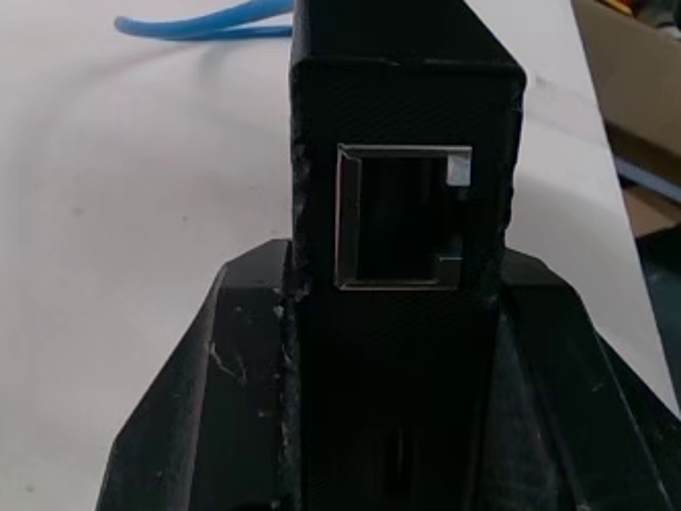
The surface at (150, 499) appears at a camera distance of 2.5 in.
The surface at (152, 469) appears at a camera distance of 2.6 in.
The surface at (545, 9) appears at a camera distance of 24.2 in.
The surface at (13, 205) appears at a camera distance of 10.0 in.
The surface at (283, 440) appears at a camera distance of 2.5 in.
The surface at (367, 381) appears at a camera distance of 3.2 in.
